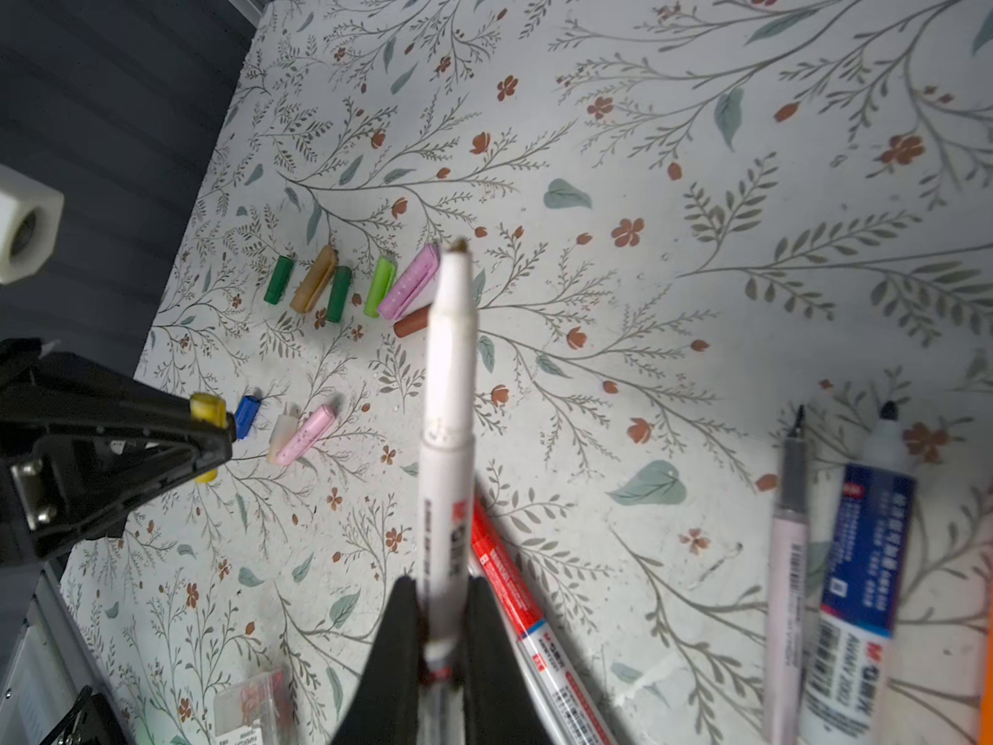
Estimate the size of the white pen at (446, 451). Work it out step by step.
True size ≈ 6.8 cm
Edges: (440, 678), (452, 245)
Size in the image = √((452 − 440)² + (678 − 245)²) = 433 px
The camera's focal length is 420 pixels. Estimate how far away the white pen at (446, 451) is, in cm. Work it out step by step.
Distance = focal length × true size ÷ size in the image = 420 × 6.8 ÷ 433 = 6.6 cm
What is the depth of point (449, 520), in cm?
7.2
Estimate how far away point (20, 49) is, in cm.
40.8
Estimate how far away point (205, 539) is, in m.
0.366
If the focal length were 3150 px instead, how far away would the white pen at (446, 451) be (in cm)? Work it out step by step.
Distance = focal length × true size ÷ size in the image = 3150 × 6.8 ÷ 433 = 49.5 cm
